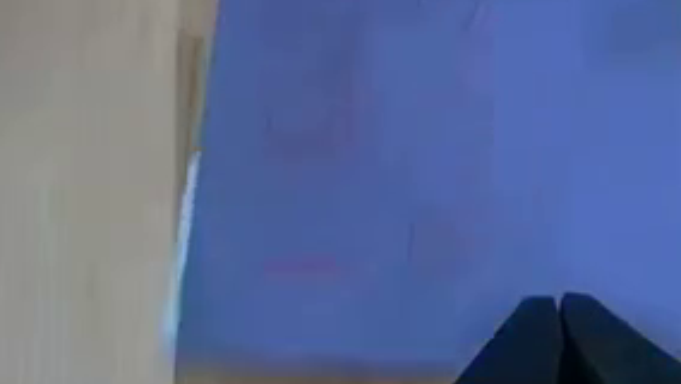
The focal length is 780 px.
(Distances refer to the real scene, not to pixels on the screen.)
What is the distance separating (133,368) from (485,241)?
5.0 cm

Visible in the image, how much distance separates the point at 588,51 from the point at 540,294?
0.042 metres

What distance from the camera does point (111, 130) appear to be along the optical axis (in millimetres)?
114

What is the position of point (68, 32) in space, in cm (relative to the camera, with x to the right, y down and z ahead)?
(-3.7, -2.2, 11.8)

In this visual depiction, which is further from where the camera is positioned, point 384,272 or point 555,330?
point 384,272

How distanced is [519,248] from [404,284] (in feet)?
0.060

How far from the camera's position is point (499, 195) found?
0.115 m

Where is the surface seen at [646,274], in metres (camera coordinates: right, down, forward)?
(0.047, 0.013, 0.113)

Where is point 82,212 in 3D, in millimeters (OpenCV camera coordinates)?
(-33, 3, 110)

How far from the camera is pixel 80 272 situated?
0.108 meters

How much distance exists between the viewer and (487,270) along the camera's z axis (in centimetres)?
11.2

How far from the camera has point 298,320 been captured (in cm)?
10.8

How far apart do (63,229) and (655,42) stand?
9.5cm

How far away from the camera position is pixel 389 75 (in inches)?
4.69

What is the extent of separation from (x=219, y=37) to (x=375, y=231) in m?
0.036

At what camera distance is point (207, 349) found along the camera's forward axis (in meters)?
0.106

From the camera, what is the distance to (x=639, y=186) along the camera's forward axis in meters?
0.117

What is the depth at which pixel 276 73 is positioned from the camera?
11.8 cm

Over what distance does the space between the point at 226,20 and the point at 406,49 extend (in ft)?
0.087

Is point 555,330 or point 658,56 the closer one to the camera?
point 555,330
